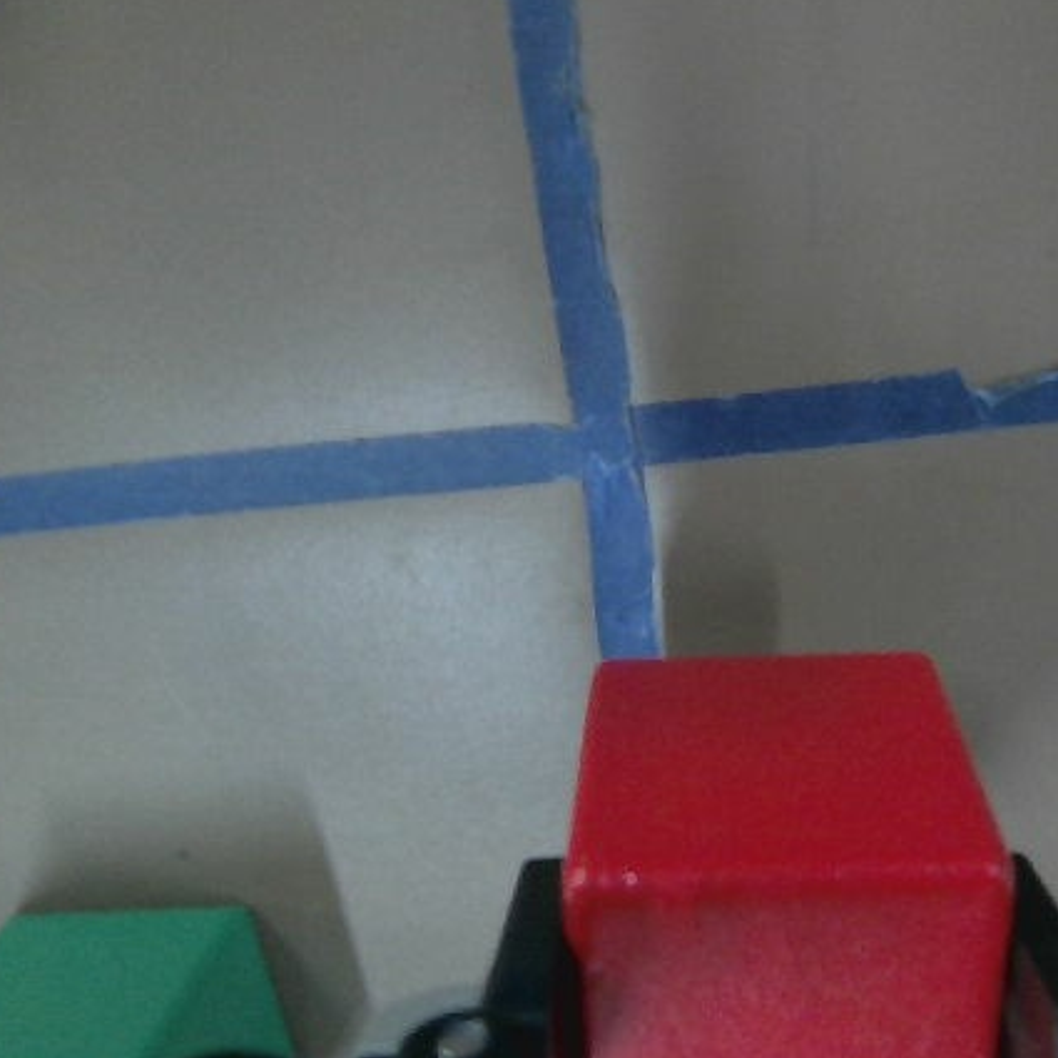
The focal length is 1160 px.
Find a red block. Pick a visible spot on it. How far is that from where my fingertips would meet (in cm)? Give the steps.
Where the fingertips would meet: pixel (772, 919), depth ≈ 16.0 cm
Red block: pixel (790, 877), depth ≈ 12.2 cm
Ahead = object depth − fingertip depth = 12.2 − 16.0 = -3.8 cm
Right of the fingertips ≈ -0.1 cm
Down from the fingertips ≈ -1.8 cm
Distance = √(ahead² + right² + down²) = √((-3.8)² + (-0.1)² + (-1.8)²) = 4.2 cm
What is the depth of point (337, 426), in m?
0.181
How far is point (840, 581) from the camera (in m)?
0.185
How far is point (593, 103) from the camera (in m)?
0.161
